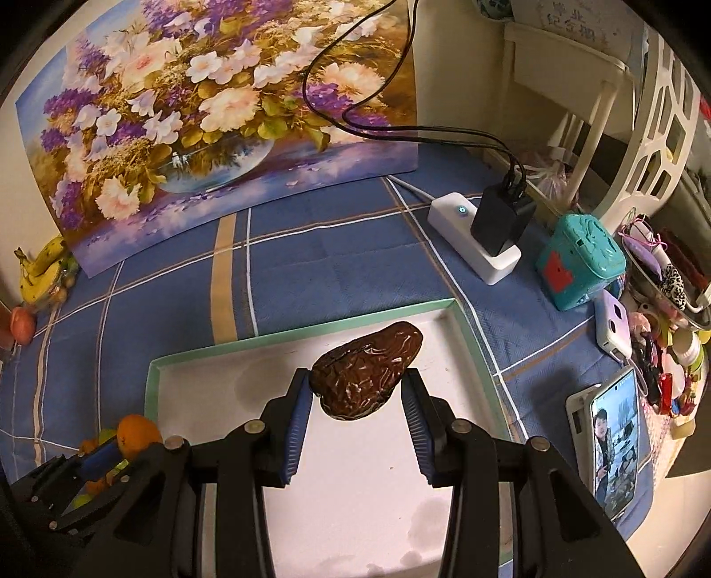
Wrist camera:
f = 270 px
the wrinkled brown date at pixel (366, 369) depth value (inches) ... 4.2
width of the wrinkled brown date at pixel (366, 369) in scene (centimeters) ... 3.0
